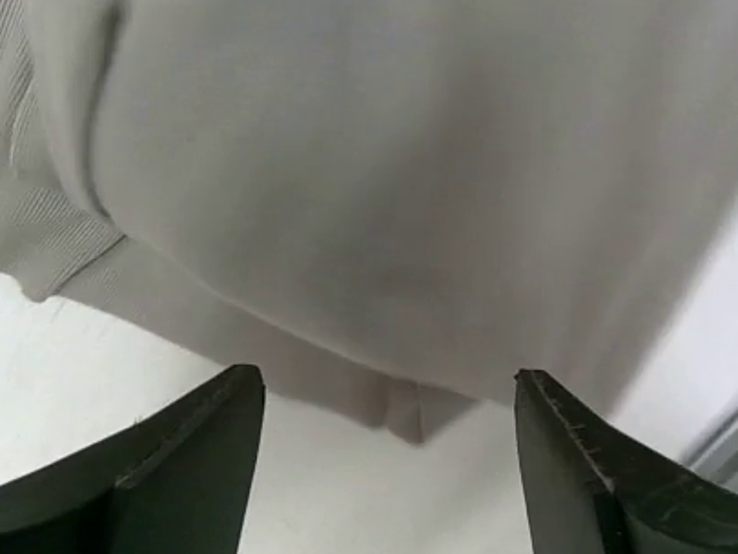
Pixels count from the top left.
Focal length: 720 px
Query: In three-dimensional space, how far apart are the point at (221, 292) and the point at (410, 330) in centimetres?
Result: roughly 6.0 cm
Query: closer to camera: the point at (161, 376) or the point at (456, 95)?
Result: the point at (456, 95)
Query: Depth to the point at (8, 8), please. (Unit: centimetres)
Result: roughly 17.2 cm
